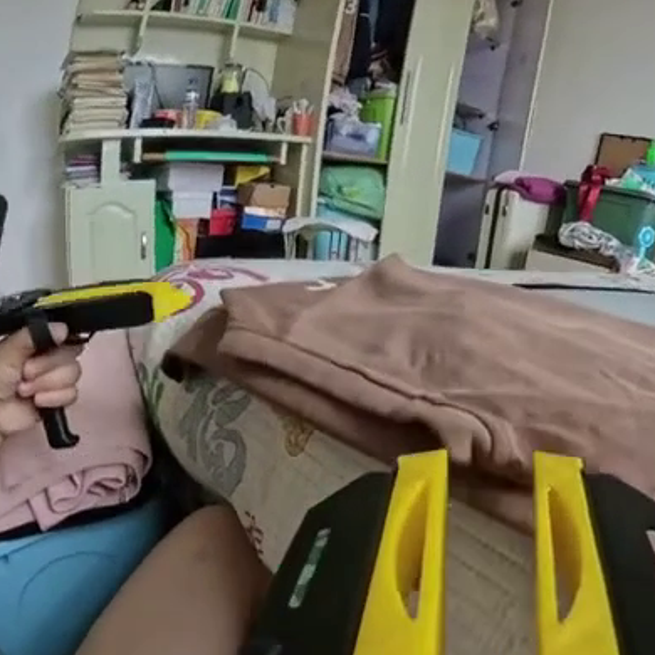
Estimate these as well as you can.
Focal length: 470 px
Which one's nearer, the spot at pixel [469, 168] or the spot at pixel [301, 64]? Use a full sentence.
Checking the spot at pixel [469, 168] against the spot at pixel [301, 64], the one with less depth is the spot at pixel [301, 64].
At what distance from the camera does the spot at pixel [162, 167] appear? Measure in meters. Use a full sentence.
Seen from the camera, the spot at pixel [162, 167] lies at a depth of 3.29 metres.
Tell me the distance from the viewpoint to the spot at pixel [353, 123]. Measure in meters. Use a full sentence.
The range from the camera to the spot at pixel [353, 123] is 3.62 metres.
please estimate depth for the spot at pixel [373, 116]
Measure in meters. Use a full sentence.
The spot at pixel [373, 116] appears at a camera distance of 3.80 metres.
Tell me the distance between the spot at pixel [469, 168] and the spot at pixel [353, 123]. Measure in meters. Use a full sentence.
The distance of the spot at pixel [469, 168] from the spot at pixel [353, 123] is about 1.23 metres.
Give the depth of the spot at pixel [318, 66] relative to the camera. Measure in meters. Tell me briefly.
The depth of the spot at pixel [318, 66] is 3.41 metres.
